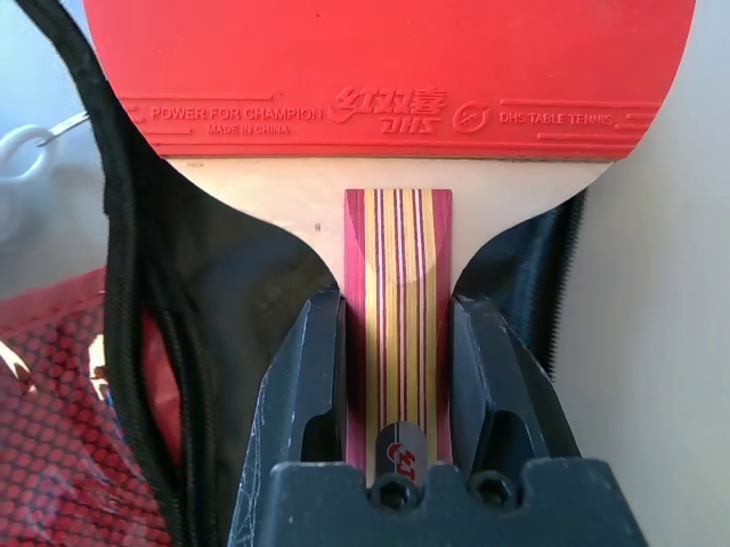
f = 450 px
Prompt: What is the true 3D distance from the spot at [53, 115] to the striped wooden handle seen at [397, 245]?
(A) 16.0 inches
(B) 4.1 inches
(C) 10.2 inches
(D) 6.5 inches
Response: D

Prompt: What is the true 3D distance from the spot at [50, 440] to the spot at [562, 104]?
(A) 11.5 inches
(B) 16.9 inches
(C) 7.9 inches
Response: C

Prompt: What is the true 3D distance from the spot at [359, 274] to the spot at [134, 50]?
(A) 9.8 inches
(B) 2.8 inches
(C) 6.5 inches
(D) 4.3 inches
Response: B

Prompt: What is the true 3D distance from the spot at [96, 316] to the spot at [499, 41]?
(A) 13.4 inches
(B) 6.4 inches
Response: B

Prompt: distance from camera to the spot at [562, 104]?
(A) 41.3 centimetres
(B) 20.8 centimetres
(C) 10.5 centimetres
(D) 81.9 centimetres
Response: C

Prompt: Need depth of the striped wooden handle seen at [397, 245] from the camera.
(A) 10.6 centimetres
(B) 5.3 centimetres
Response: A

